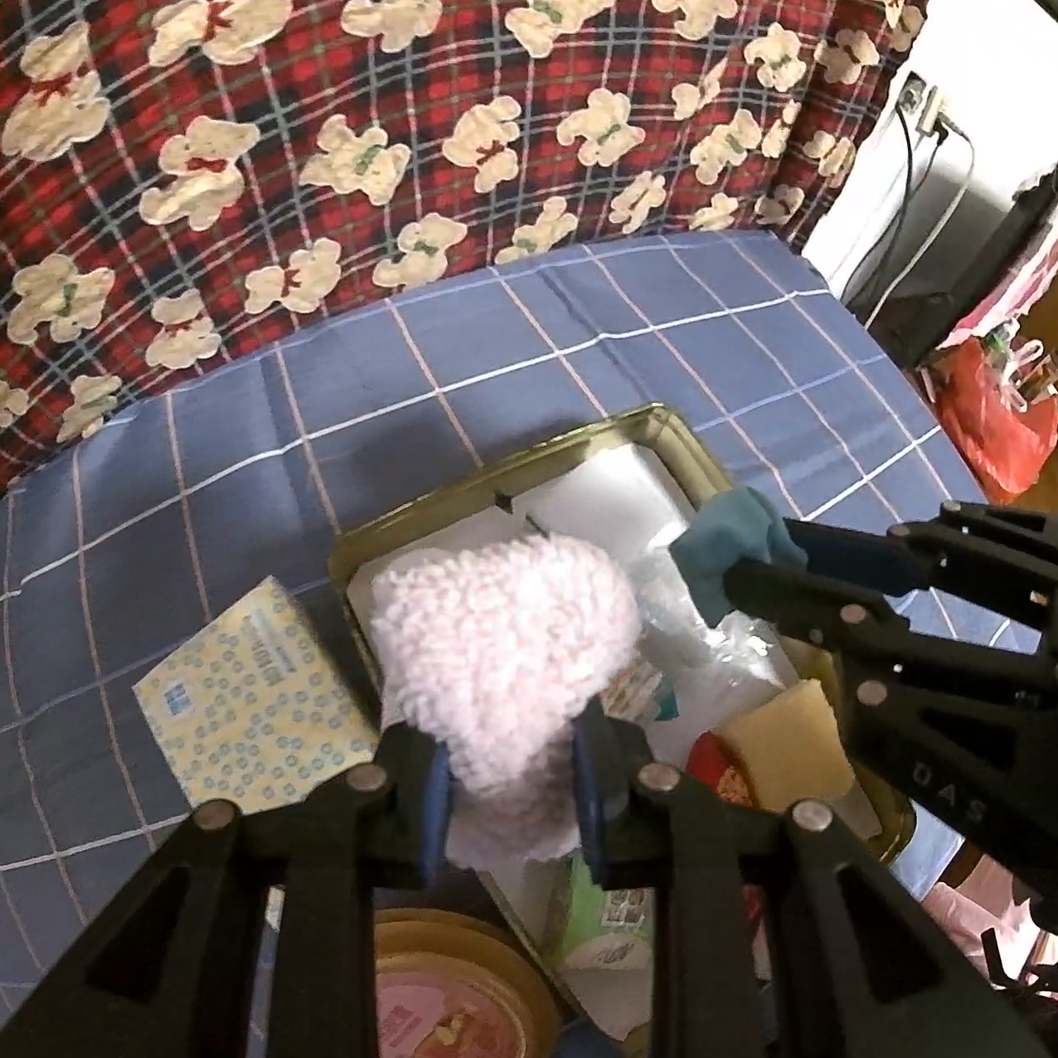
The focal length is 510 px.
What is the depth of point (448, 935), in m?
0.160
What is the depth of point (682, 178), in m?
0.343
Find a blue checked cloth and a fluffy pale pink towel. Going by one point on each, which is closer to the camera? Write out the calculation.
Blue checked cloth: pixel (138, 572), depth ≈ 24.7 cm
Fluffy pale pink towel: pixel (497, 643), depth ≈ 9.3 cm
Compare the depths: 9.3 < 24.7
Answer: fluffy pale pink towel
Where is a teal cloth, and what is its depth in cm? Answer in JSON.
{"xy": [737, 523], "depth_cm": 14.2}
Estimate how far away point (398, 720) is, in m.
0.091
